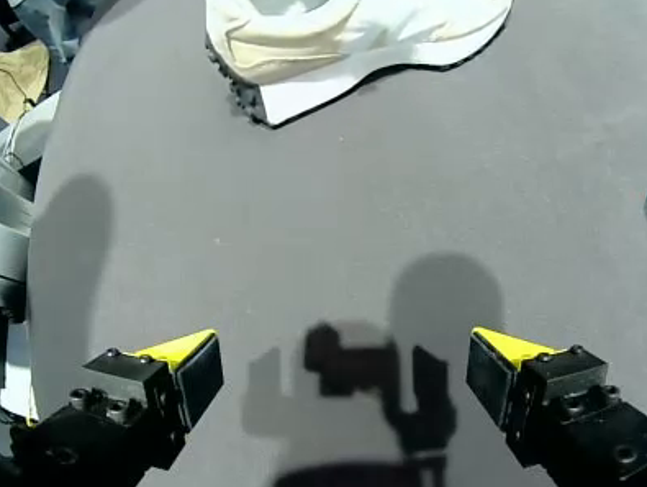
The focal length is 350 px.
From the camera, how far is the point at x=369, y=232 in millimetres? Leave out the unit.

232

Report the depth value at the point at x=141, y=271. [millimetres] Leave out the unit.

253

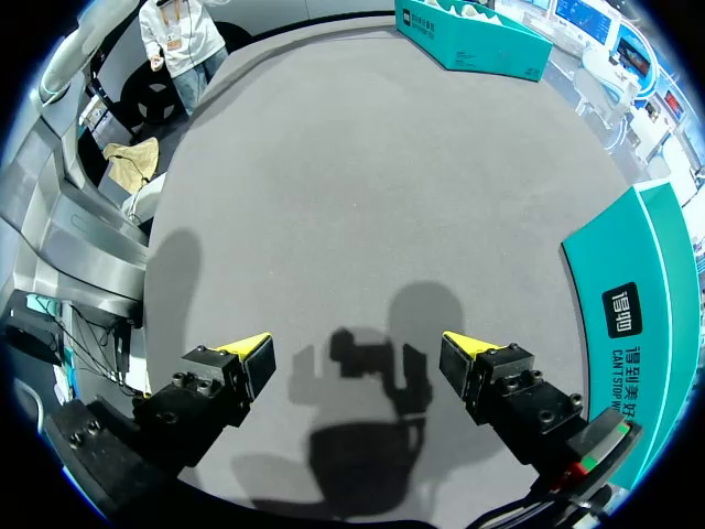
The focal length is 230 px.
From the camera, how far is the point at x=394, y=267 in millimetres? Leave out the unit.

230

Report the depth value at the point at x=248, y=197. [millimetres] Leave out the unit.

282

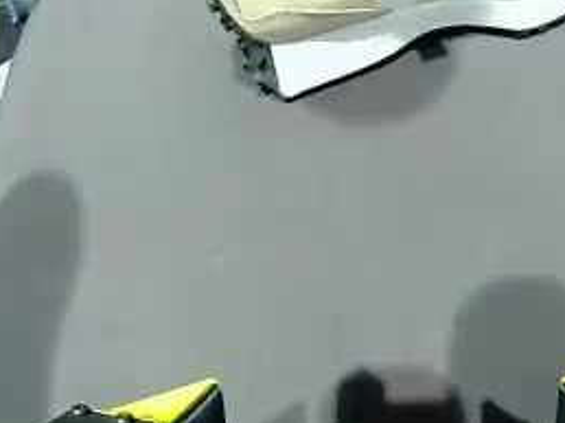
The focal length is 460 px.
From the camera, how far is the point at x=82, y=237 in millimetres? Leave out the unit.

298

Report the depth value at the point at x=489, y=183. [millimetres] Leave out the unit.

222

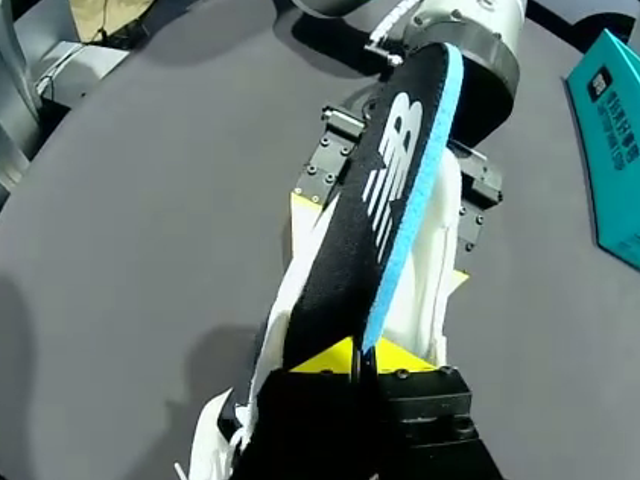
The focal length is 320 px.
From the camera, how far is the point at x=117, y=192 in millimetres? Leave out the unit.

236

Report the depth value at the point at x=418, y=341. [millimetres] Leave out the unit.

127

